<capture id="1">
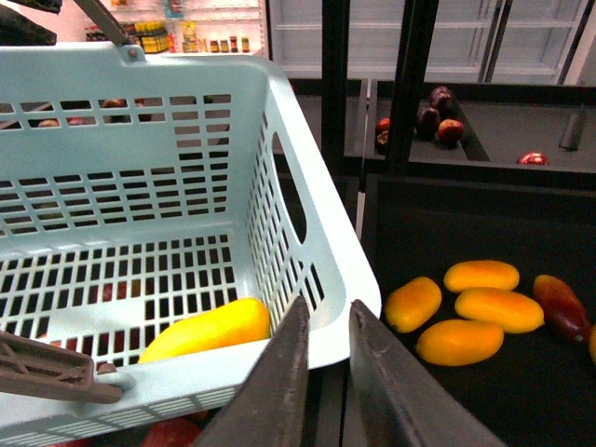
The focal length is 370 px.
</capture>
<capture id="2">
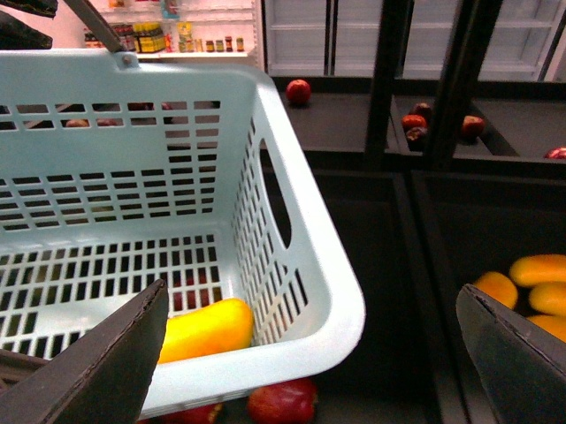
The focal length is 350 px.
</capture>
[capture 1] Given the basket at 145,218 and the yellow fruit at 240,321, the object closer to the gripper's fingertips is the yellow fruit.
